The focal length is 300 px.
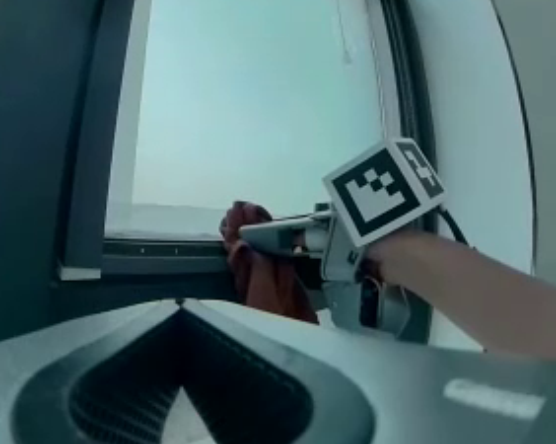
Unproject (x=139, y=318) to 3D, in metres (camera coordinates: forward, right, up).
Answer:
(0.092, -0.044, -0.034)

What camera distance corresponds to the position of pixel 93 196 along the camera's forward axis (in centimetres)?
20.2

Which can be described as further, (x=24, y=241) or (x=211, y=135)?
(x=211, y=135)

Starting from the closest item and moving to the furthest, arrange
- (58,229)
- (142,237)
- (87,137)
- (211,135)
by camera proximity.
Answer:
(58,229) < (87,137) < (142,237) < (211,135)

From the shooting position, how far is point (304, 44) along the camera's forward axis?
0.56m

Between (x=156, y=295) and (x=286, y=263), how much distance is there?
0.437ft

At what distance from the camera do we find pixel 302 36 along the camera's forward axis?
0.56m

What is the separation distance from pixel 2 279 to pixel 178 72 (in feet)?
1.06

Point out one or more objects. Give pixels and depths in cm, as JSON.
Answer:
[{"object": "cloth", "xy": [263, 275], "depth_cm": 31.8}]

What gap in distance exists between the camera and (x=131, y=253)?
252 mm

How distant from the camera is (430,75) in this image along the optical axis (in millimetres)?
844

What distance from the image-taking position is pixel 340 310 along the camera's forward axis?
287mm

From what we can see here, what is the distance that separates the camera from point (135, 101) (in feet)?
0.99

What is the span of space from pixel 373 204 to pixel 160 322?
0.631 ft

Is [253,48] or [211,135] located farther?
[253,48]

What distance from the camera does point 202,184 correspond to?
386 mm

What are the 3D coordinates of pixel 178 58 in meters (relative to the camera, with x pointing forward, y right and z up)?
(0.344, -0.123, 0.219)

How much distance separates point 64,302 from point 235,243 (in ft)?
0.60
